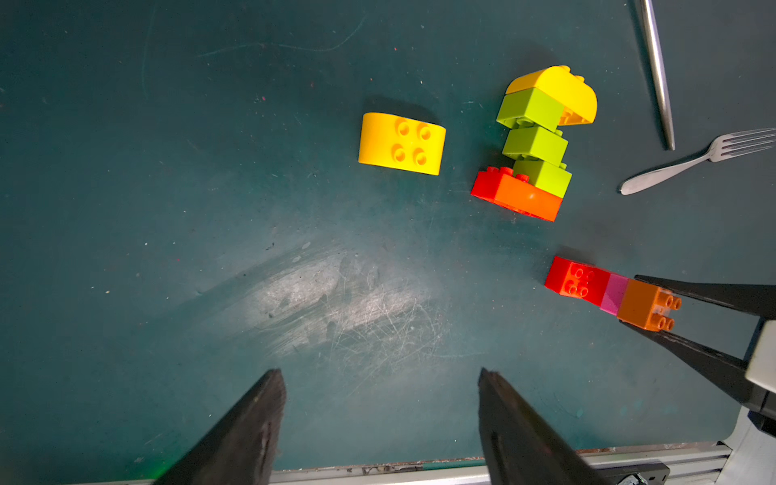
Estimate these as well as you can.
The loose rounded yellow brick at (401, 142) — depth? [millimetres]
184 millimetres

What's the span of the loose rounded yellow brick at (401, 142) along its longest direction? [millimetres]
59 millimetres

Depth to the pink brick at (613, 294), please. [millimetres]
242 millimetres

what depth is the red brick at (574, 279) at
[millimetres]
267 millimetres

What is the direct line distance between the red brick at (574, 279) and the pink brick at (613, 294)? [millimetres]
31 millimetres

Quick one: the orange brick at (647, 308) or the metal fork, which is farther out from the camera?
The metal fork

